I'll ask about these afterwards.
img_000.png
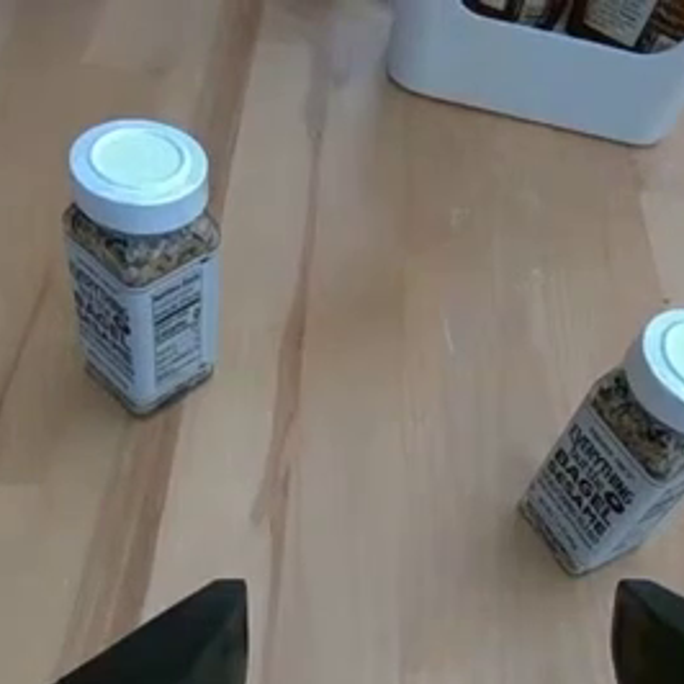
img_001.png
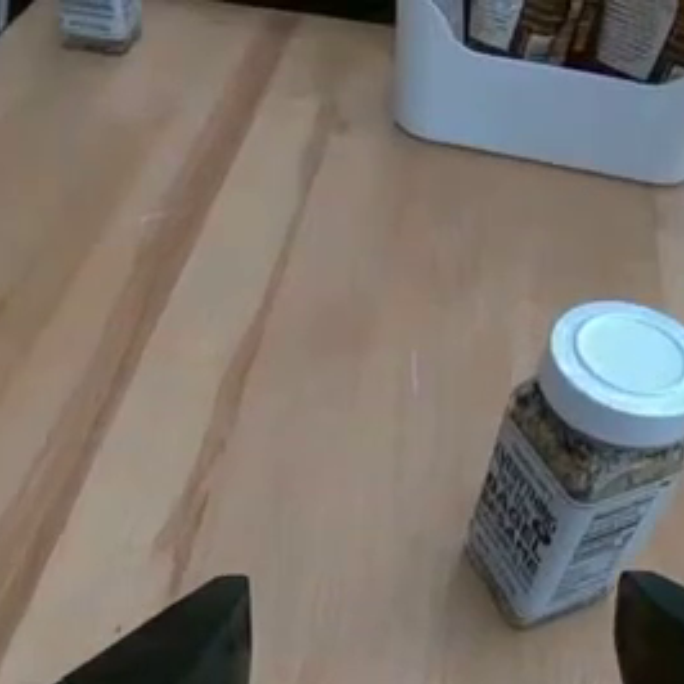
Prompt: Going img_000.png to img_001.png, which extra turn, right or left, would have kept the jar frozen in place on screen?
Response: right

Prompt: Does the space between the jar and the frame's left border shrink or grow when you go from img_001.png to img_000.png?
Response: shrink

